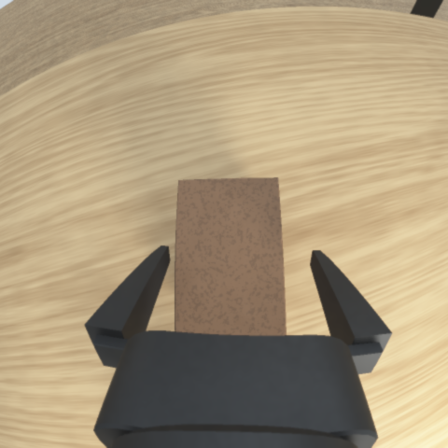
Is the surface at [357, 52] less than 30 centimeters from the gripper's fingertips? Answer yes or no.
No
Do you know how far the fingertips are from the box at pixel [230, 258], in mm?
About 12 millimeters
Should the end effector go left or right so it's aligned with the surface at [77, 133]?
Left
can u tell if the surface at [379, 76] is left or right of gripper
Right
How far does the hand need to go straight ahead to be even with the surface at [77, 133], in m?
About 0.162 meters
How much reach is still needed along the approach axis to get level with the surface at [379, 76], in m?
About 0.229 meters
